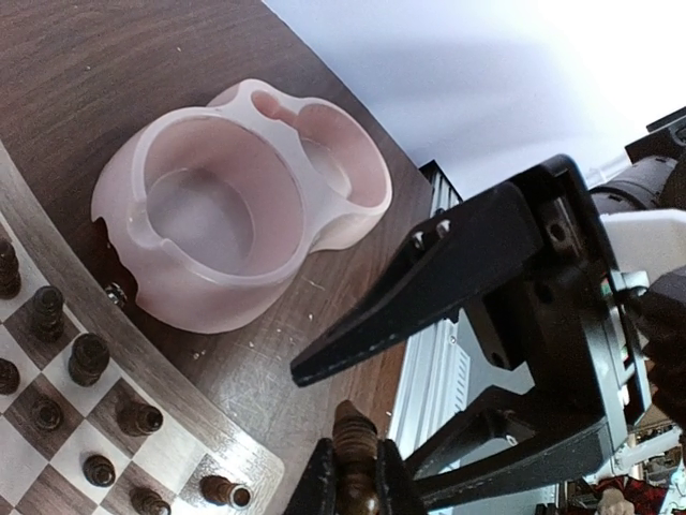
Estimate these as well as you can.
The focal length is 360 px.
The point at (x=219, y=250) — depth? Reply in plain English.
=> In this image, the depth of the point at (x=219, y=250) is roughly 25.2 centimetres.
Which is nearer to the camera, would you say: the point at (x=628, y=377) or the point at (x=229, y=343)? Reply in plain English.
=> Between the point at (x=628, y=377) and the point at (x=229, y=343), the one that comes first in depth is the point at (x=628, y=377).
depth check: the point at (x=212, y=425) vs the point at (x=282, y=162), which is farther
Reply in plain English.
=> Of the point at (x=212, y=425) and the point at (x=282, y=162), the camera is farther from the point at (x=282, y=162).
